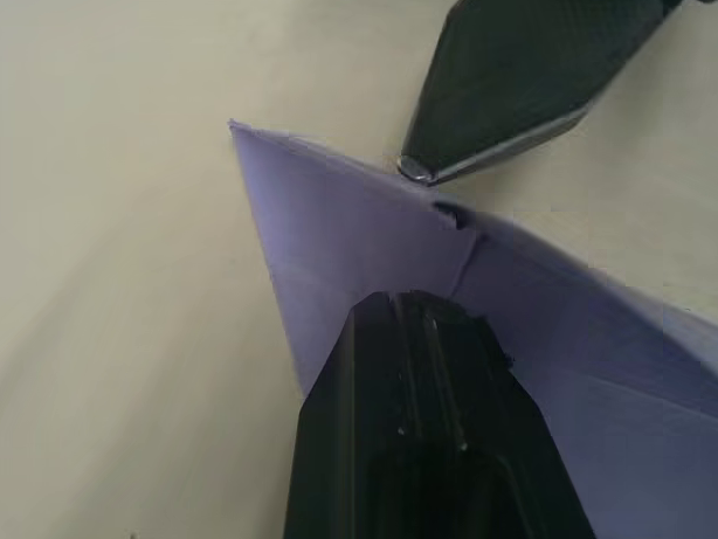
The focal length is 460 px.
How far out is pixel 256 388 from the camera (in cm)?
9.5

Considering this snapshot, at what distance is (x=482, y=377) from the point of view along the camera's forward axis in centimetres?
6.4

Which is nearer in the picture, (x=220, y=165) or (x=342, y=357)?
(x=342, y=357)

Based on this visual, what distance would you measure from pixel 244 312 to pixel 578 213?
7.6 centimetres

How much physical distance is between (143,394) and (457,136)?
79 millimetres

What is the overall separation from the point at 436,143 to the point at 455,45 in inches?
0.68

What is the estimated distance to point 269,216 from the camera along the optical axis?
104 mm

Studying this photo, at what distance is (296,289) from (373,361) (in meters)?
0.038

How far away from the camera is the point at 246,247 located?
0.339 feet

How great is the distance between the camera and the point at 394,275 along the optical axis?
97mm

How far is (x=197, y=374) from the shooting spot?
0.316 feet

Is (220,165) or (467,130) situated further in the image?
(220,165)

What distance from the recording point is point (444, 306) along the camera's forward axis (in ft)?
0.255

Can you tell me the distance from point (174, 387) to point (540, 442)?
0.071 meters

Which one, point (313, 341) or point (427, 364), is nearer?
point (427, 364)

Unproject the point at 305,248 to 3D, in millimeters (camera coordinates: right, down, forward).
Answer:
(-11, -5, 100)

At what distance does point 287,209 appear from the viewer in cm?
10.4

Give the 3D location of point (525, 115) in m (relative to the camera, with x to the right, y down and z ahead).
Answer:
(0.026, -0.024, 0.070)

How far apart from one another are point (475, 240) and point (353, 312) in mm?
32

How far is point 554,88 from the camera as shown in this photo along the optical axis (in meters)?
0.070

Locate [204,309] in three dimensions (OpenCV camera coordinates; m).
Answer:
(-0.034, 0.009, 0.102)
